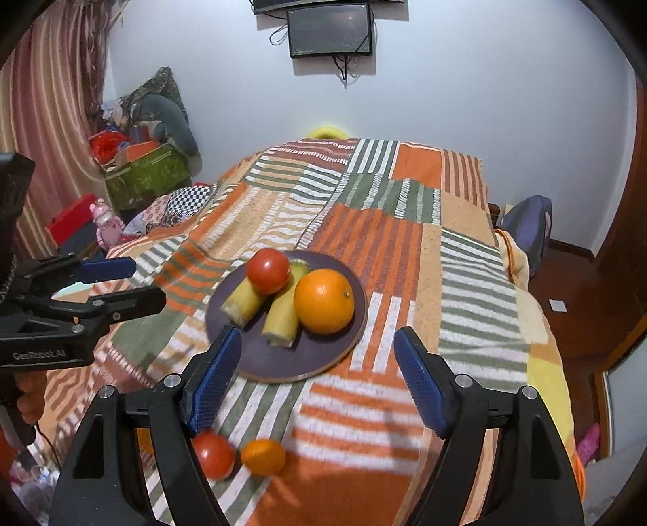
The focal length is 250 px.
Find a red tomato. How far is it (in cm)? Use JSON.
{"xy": [268, 270], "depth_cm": 26.1}
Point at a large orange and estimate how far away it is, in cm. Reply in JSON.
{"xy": [324, 302], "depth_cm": 24.1}
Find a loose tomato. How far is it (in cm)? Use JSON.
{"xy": [213, 455], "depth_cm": 14.6}
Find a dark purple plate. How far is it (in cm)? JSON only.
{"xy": [283, 364], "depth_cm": 24.3}
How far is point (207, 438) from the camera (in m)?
0.159
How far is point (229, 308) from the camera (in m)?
0.270
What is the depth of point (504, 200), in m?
1.136
